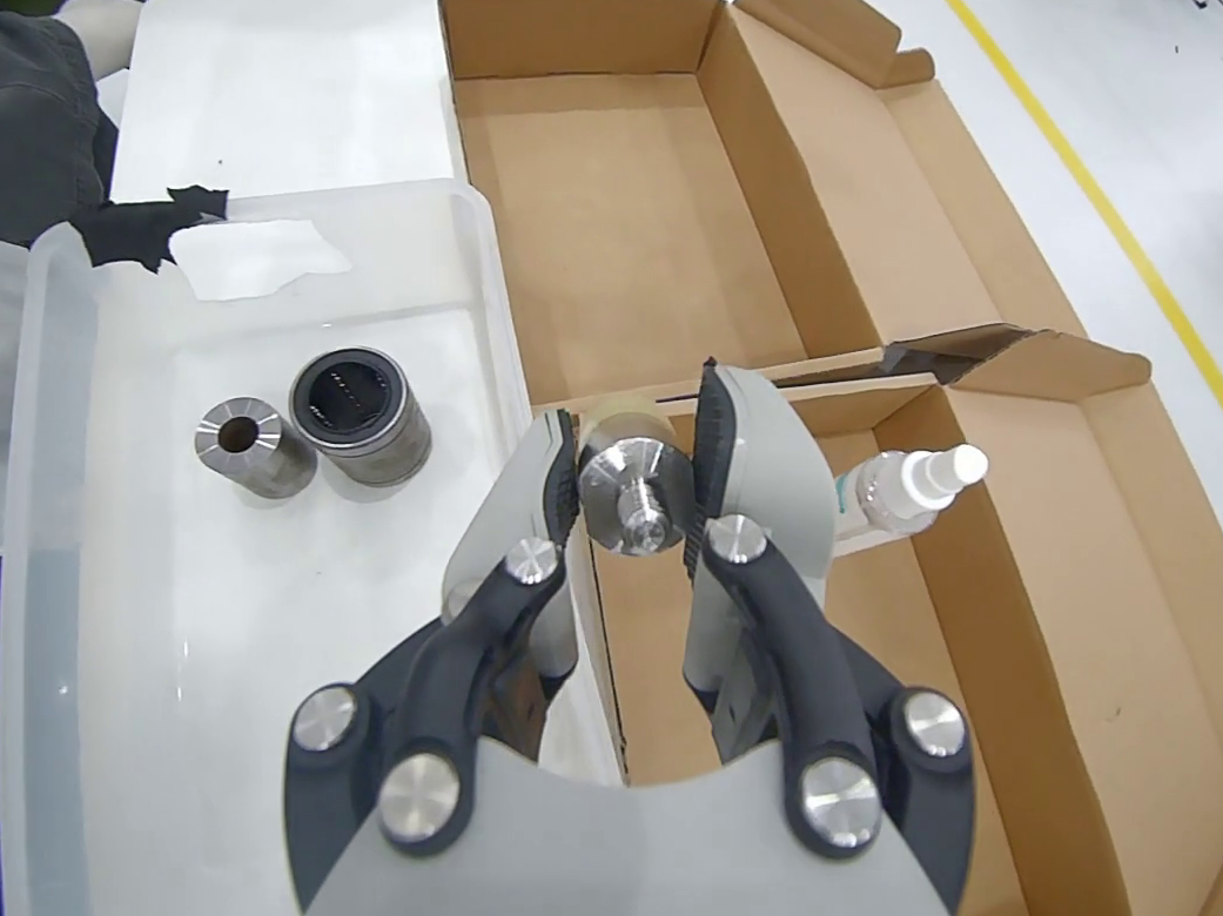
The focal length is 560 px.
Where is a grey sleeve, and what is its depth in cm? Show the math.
Location: (254, 451)
Opposite edges: (204, 415), (313, 478)
Span in pixels = √((313 − 204)² + (478 − 415)²) = 126 px
Actual span ≈ 5.9 cm
Distance from the camera = focal length × actual span ÷ span in pixels = 560 × 5.9 ÷ 126 = 26.2 cm
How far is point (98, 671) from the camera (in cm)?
24.9
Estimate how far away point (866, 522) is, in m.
0.258
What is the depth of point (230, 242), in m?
0.261
